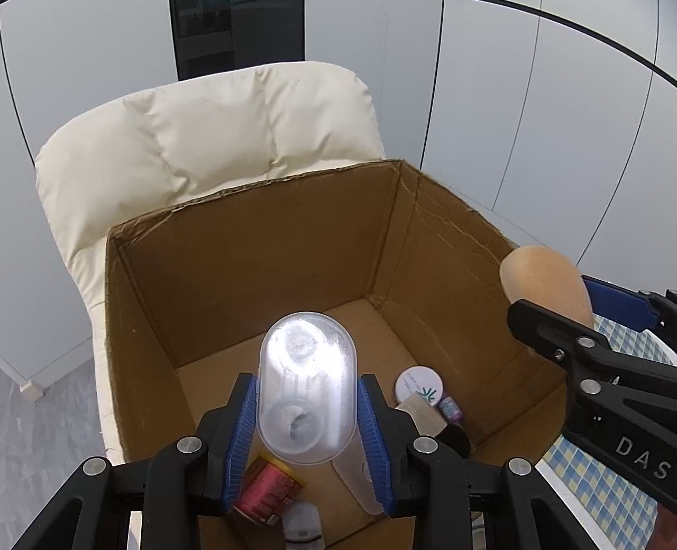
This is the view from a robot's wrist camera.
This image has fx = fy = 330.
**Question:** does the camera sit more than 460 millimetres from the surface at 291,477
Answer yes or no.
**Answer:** no

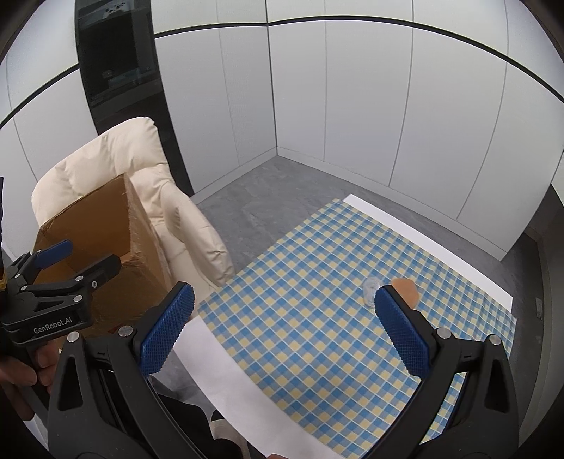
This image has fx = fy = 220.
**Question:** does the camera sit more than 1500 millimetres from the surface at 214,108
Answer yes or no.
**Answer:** no

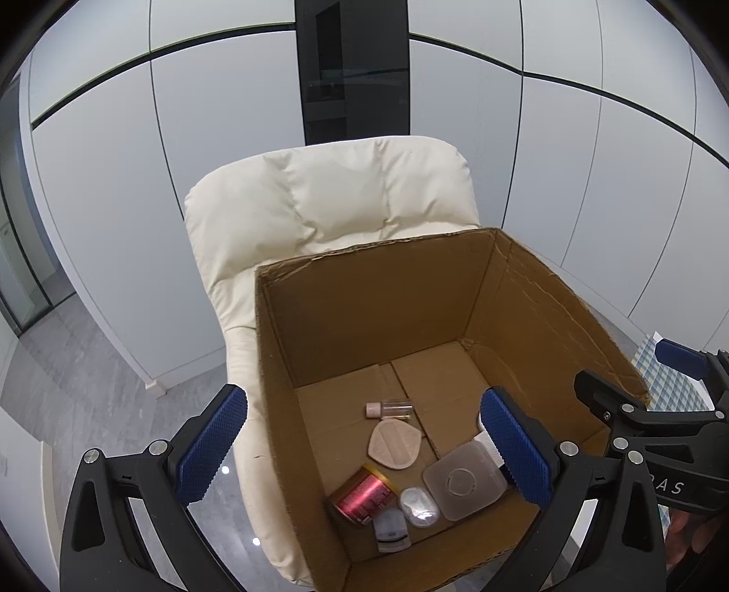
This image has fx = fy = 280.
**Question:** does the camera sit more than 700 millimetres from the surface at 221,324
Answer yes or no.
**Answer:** no

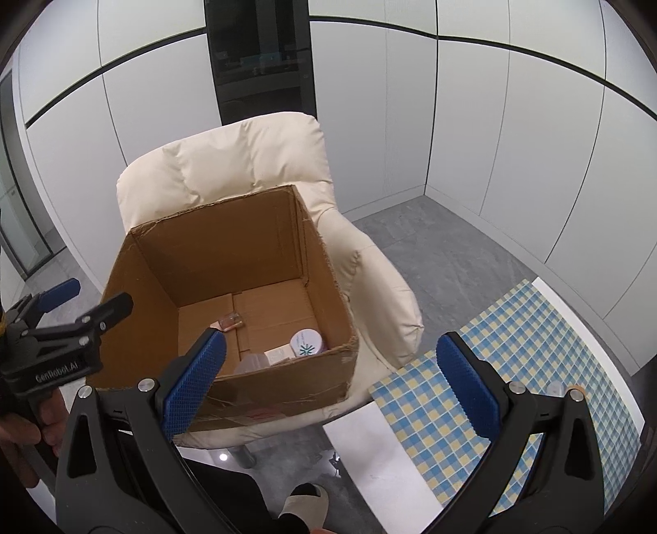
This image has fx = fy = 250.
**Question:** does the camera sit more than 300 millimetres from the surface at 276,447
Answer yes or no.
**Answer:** yes

